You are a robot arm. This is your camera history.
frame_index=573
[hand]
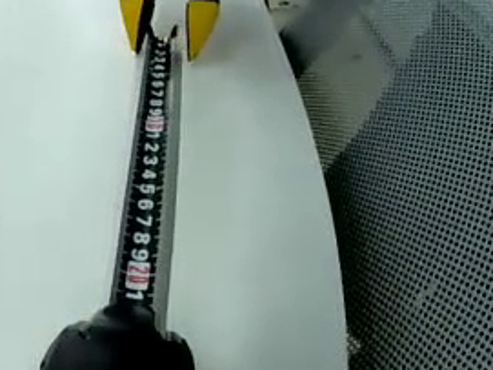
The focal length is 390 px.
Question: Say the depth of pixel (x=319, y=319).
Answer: 19.7 centimeters.

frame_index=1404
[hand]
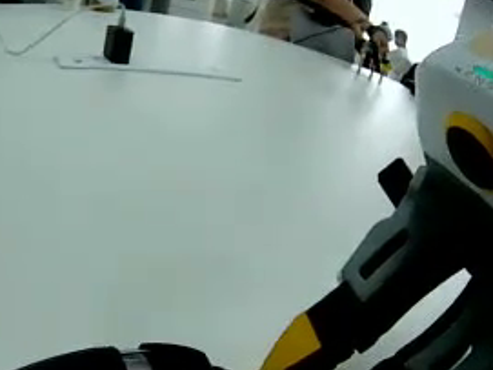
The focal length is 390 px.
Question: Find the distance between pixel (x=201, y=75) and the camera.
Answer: 61.2 centimeters.

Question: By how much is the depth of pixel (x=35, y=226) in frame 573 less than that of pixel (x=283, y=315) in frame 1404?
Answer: 4.5 centimeters.

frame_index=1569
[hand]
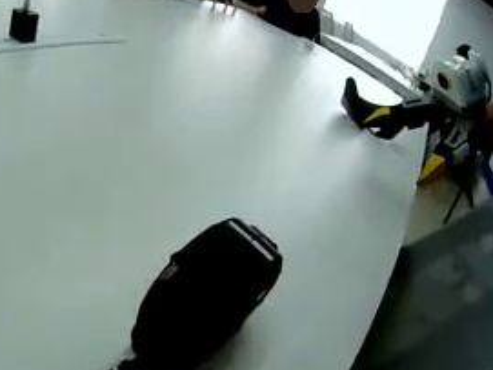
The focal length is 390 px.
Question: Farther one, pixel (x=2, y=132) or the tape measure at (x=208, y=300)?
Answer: Pixel (x=2, y=132).

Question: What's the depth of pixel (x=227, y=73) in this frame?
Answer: 76.9 centimeters.

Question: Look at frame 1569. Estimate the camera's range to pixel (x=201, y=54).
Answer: 81.6 centimeters.

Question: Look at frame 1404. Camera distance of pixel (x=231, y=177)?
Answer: 35.1 centimeters.

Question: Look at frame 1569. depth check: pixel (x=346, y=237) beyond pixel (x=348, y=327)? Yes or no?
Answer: Yes.

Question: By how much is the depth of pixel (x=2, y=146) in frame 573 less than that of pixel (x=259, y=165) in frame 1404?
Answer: 18.2 centimeters.

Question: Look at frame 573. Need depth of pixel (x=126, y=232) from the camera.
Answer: 18.8 centimeters.

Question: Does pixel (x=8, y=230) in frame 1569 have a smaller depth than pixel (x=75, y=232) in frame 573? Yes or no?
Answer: No.

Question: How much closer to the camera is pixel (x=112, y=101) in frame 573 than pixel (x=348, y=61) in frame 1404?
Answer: 145.5 centimeters.

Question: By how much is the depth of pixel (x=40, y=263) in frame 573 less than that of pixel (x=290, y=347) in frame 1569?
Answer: 10.1 centimeters.

